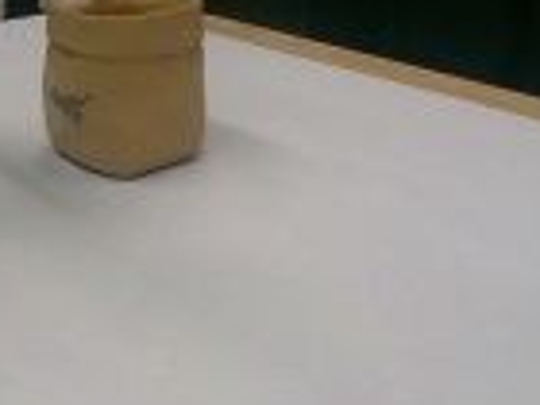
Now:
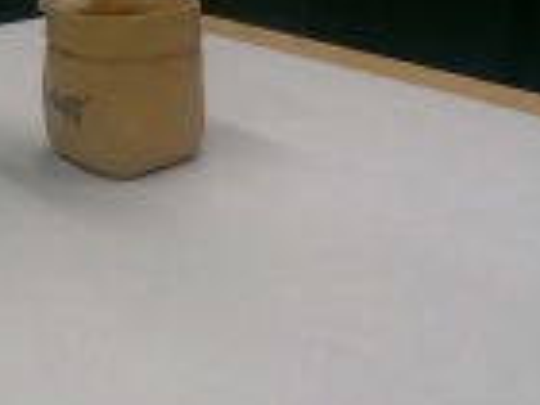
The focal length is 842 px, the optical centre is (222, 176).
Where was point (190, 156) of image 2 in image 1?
[190, 156]
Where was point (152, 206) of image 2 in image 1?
[152, 206]
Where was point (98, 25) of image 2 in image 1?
[99, 24]
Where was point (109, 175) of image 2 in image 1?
[109, 175]
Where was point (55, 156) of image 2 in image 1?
[55, 155]
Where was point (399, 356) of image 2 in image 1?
[399, 361]
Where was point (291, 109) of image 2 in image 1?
[291, 110]
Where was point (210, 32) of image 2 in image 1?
[211, 32]
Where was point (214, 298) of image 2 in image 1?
[214, 301]
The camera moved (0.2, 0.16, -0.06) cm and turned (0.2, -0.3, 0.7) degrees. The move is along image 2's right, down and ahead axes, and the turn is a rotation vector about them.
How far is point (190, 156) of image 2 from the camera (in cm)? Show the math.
In image 1: (190, 156)
Lens distortion: small
With the camera's turn undone = (190, 156) rotated by (-0.2, 0.3, -0.7) degrees = (194, 159)
Parallax in x = 194 - 190 = 4 px, too small to triangulate
Depth by eye ≈ 41.6 cm
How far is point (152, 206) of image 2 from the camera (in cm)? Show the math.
In image 1: (152, 206)
Lens distortion: small
With the camera's turn undone = (152, 206) rotated by (-0.2, 0.3, -0.7) degrees = (157, 210)
Parallax in x = 157 - 152 = 5 px, too small to triangulate
Depth by eye ≈ 36.7 cm
